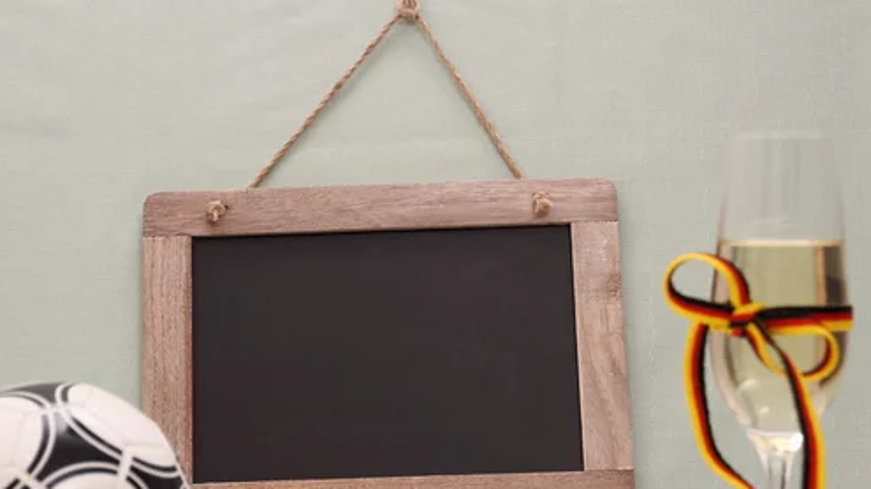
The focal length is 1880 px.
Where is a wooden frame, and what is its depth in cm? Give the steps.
Position in the image: (379, 215)
Edge pixels: (143, 313), (625, 387)
Size in pixels = √((625 − 143)² + (387 − 313)²) = 488 px
Real size ≈ 25.8 cm
Depth = focal length × real size / size in pixels = 1880 × 25.8 / 488 = 99.4 cm
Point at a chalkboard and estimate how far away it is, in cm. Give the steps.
Position in the image: (389, 352)
Edge pixels: (143, 338), (625, 370)
Size in pixels = √((625 − 143)² + (370 − 338)²) = 483 px
Real size ≈ 25.6 cm
Depth = focal length × real size / size in pixels = 1880 × 25.6 / 483 = 99.6 cm
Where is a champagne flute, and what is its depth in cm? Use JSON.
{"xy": [776, 275], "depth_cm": 68.9}
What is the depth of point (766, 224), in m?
0.690
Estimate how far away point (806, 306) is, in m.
0.684
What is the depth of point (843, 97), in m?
0.994
